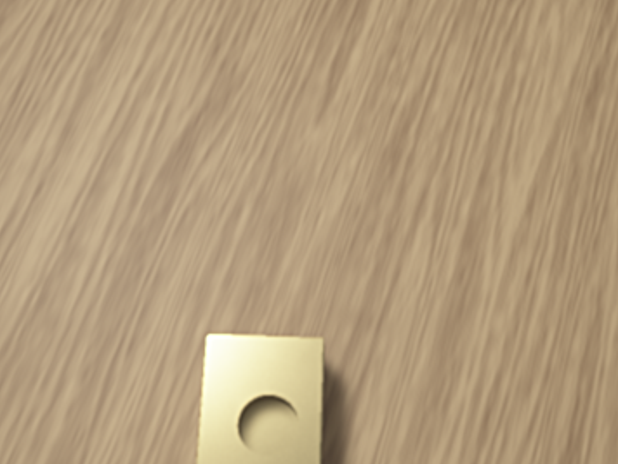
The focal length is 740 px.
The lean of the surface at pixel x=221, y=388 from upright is 90°.
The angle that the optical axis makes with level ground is 64°.
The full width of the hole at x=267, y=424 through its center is 2.4 cm.
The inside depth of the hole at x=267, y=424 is 1.0 cm.
